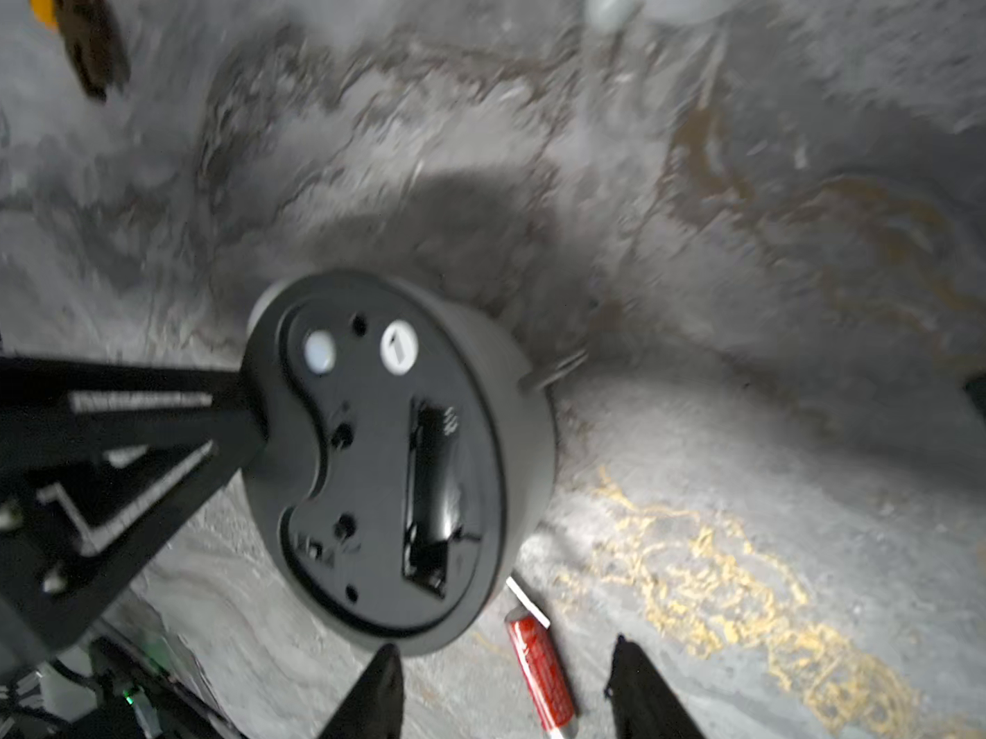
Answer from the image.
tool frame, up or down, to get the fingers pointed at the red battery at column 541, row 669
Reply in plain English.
To aim directly at the red battery at column 541, row 669, the end effector must shift, in its own frame, down.

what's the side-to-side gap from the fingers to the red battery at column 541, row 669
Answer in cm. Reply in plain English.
The off-center distance of the red battery at column 541, row 669 from the gripper centerline is 1.0 cm right.

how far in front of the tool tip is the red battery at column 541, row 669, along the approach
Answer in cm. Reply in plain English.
The remaining forward travel before the fingers are even with the red battery at column 541, row 669 is 5.5 cm.

